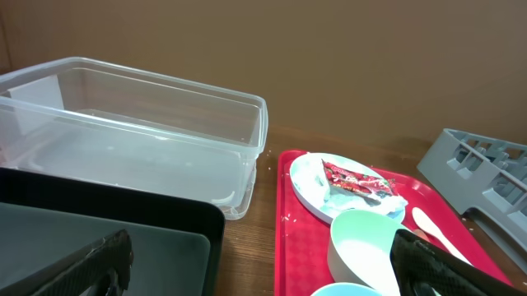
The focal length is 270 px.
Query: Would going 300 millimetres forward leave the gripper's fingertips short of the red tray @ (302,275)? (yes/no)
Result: no
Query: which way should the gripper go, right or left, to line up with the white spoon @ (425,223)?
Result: right
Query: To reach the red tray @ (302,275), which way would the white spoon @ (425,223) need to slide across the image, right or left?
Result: left
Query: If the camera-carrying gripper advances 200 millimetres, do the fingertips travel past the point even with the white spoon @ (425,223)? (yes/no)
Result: no
